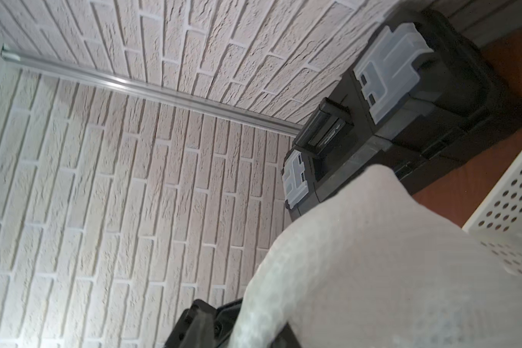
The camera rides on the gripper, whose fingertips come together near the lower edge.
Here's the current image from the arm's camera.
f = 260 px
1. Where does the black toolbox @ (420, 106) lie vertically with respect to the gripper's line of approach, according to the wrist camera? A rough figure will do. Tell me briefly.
2cm up in the wrist view.
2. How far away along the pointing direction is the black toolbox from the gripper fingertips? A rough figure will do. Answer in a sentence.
It's 29cm.
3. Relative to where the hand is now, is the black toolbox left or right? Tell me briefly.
Right!
